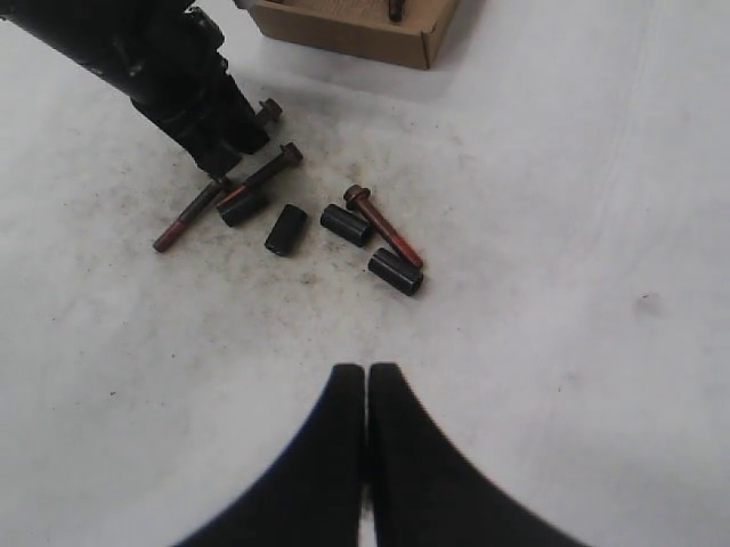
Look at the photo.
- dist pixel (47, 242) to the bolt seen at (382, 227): 10 in.
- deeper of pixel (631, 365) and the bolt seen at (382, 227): The bolt seen at (382, 227).
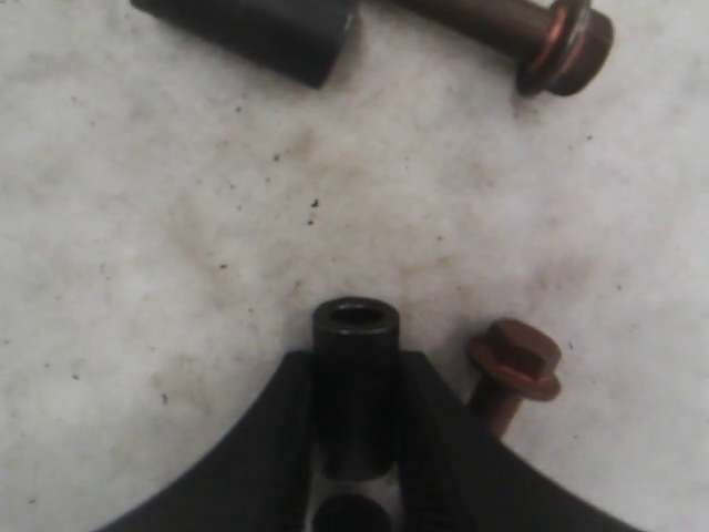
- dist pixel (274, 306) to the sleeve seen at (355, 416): 1 in.
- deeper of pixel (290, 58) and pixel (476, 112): Pixel (476, 112).
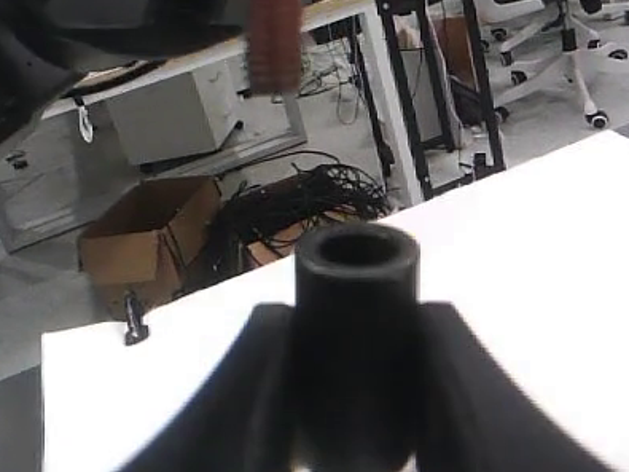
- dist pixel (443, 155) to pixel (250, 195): 27 in.
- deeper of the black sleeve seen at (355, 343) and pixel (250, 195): Pixel (250, 195).
